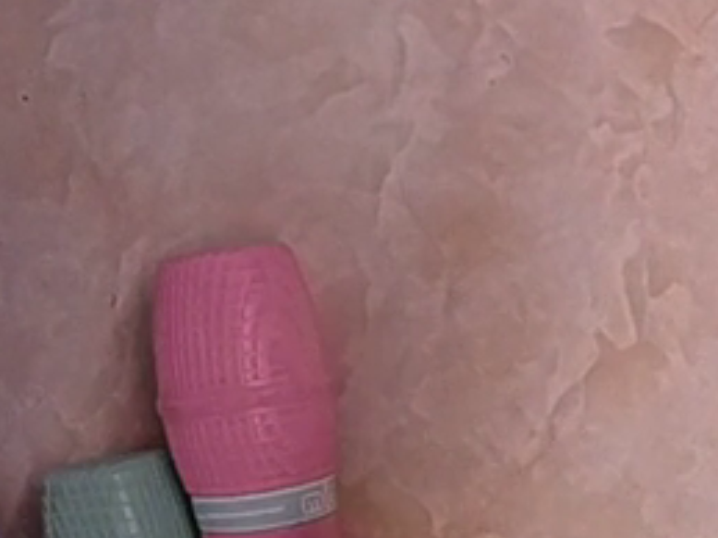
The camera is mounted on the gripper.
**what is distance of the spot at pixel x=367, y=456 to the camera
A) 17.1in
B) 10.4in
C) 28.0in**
B) 10.4in

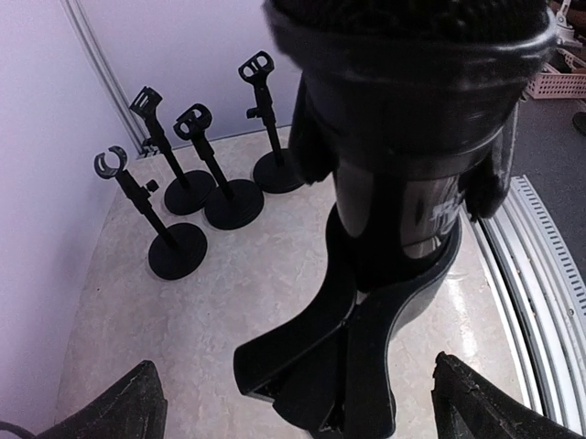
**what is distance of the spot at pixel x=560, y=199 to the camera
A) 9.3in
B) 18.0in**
B) 18.0in

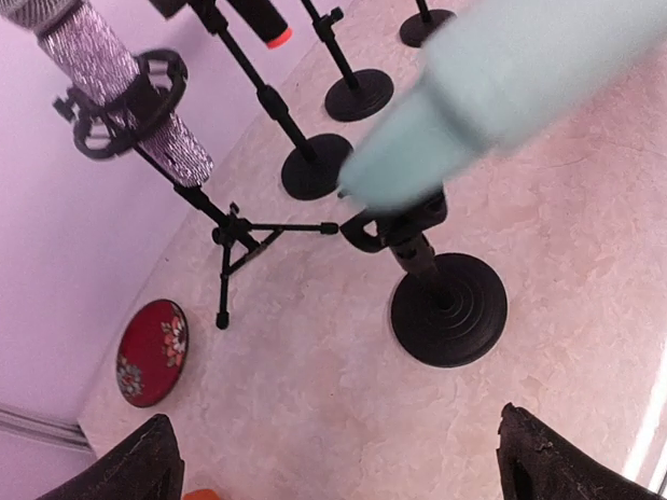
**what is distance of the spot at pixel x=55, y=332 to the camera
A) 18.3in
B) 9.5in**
A) 18.3in

